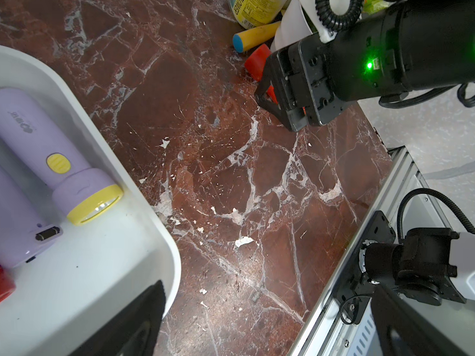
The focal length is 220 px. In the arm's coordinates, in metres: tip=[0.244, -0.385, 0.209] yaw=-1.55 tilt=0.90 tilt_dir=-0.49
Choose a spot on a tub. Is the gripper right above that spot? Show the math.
Tub: at (174, 265)
Where the gripper would land: (181, 261)
Error right in the picture: about -0.019 m
Error up in the picture: about 0.001 m
Picture right, in the arm's axes = (cos(yaw), sin(yaw)) = (cos(-1.55), sin(-1.55)) = (0.021, -1.000)
Picture up, in the arm's axes = (-sin(yaw), cos(yaw)) = (1.000, 0.021)
Move = error right * picture right + error up * picture up = -0.019 * (0.021, -1.000) + 0.001 * (1.000, 0.021) = (0.001, 0.019) m
New position = tip + move = (0.244, -0.385) + (0.001, 0.019) = (0.245, -0.366) m
Length of the move = sqrt(0.001^2 + 0.019^2) = 0.019 m
Lined up (within 0.02 m)? 0.019 < 0.02, so yes
